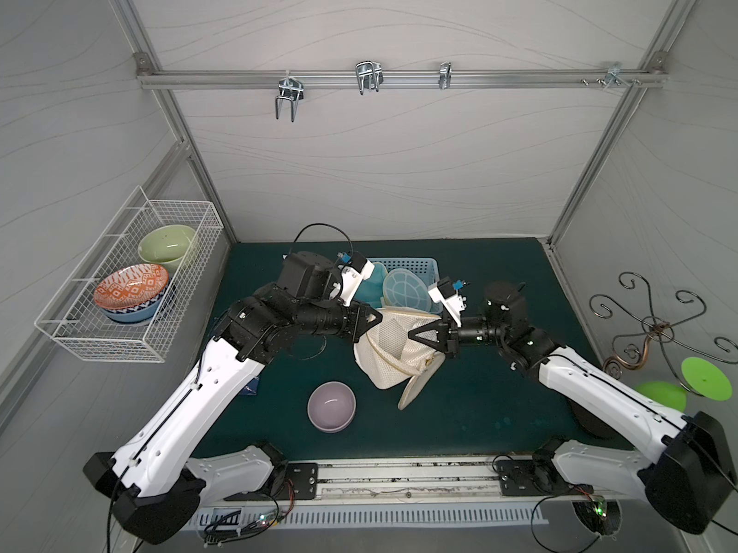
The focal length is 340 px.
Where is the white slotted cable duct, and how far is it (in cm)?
(346, 515), 71.5 cm
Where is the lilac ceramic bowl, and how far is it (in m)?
(331, 404), 0.848 m
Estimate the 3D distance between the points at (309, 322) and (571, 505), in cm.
70.2
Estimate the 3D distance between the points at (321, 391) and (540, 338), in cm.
51.7
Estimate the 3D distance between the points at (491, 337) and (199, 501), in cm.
51.4
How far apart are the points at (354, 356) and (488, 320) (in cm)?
30.4
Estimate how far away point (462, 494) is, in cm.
74.5
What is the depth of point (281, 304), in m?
0.47
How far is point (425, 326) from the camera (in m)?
0.68
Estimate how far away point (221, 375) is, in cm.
40.7
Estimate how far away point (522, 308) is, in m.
0.59
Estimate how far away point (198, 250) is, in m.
0.71
